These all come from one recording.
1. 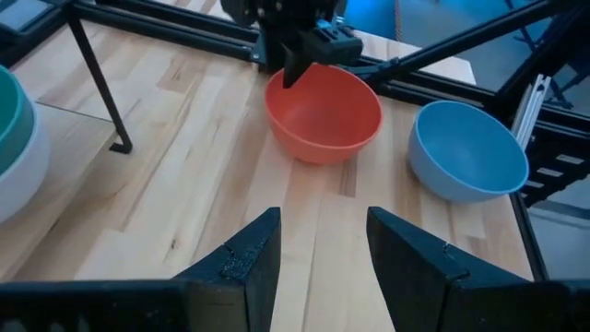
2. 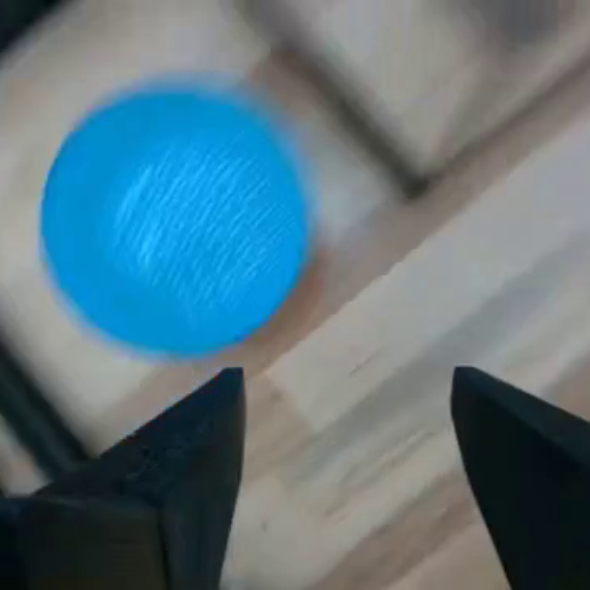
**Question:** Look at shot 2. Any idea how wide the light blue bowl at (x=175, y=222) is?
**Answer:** approx. 12.4 centimeters

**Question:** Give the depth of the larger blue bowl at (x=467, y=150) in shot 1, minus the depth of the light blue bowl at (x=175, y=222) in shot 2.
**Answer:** 18.5 centimeters

